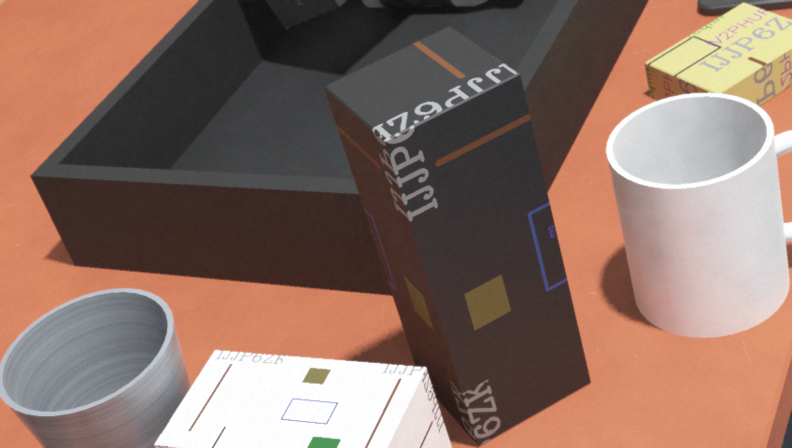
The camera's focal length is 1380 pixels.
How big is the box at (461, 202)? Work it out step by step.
Physical size ≈ 19.9 cm
Opposite edges: (410, 45), (532, 416)
Apparent size = √((532 − 410)² + (416 − 45)²) = 391 px
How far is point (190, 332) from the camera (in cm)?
82.6
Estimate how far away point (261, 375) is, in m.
0.659
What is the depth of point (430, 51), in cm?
63.4
